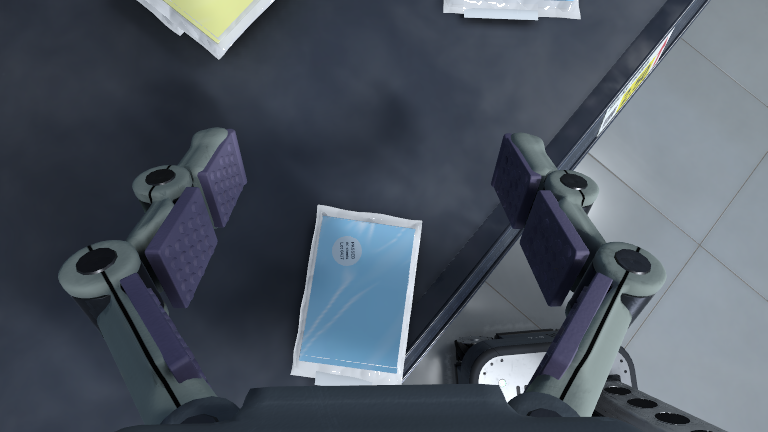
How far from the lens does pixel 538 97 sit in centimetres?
22.9

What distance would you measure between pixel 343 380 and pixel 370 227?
0.08 m

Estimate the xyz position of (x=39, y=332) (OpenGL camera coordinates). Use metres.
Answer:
(-0.179, -0.061, -0.200)

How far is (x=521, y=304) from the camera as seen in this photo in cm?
131.1

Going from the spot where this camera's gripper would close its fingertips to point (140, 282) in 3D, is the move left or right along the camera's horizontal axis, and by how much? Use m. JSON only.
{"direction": "left", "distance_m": 0.047}

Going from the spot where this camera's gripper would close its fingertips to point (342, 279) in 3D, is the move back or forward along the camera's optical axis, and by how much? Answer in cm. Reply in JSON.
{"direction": "forward", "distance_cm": 6.4}

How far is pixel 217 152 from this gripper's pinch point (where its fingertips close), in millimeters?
51

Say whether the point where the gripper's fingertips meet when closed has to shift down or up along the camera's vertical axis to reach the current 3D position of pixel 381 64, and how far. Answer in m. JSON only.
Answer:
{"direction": "up", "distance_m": 0.071}

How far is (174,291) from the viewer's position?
0.10m

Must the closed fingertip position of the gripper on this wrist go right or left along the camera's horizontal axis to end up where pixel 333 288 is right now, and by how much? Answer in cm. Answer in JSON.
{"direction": "left", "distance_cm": 2.2}

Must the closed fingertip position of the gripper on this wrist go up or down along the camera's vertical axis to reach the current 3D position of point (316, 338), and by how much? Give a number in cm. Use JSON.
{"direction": "down", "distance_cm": 8.2}

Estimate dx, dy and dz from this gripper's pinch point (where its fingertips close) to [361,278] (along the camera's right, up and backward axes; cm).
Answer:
(-0.7, -5.1, -6.5)

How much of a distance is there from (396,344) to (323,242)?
2.59 inches

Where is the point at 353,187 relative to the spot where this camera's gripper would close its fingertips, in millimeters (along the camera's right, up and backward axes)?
(-13, -2, -78)

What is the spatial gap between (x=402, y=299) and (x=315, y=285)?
0.05 m

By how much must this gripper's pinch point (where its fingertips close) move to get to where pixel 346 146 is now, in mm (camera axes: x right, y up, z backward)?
(-17, 22, -81)

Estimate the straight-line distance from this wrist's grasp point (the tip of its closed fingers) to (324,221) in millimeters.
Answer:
76

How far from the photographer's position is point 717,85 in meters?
1.45

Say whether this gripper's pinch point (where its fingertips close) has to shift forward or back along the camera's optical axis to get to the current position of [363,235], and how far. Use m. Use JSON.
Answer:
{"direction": "forward", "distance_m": 0.068}

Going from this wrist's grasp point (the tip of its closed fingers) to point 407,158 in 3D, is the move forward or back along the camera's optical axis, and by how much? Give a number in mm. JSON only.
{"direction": "forward", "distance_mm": 82}
